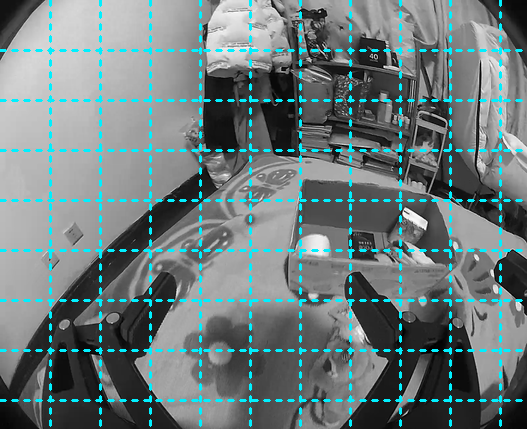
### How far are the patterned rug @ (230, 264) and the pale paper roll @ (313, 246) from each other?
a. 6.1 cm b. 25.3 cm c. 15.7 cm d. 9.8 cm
c

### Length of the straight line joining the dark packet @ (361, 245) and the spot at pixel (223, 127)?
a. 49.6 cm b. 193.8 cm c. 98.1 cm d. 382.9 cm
c

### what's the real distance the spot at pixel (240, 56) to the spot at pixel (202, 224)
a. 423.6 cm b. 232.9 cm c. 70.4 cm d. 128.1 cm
c

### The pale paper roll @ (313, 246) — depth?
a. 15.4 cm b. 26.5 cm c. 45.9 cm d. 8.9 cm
b

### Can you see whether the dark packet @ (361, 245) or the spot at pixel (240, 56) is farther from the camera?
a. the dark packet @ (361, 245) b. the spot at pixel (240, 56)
b

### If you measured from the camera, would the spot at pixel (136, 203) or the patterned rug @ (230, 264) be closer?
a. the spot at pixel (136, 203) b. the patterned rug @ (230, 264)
b

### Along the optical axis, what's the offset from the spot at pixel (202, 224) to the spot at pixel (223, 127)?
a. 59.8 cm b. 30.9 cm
a

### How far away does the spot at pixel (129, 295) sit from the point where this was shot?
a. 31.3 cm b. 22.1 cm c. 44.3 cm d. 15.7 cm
a

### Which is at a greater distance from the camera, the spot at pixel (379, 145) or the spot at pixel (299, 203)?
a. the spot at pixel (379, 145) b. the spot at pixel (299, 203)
a

